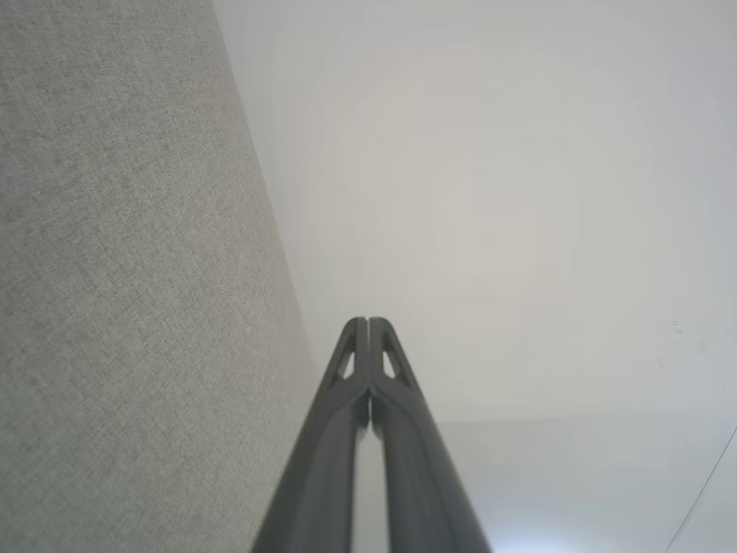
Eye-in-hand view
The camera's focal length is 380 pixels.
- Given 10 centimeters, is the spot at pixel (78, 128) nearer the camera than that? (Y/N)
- N
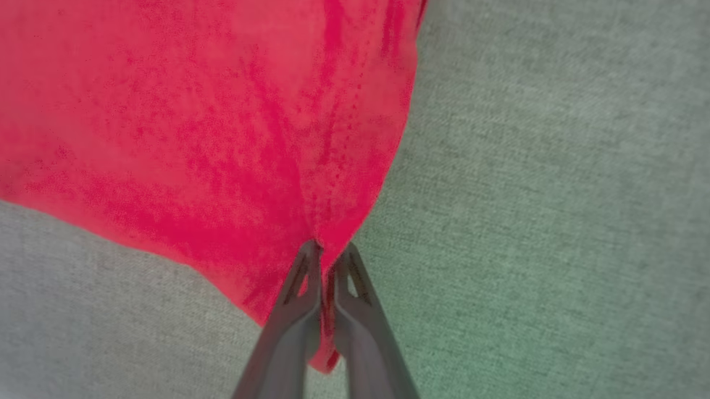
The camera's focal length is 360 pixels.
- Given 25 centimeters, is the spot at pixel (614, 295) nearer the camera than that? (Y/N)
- Y
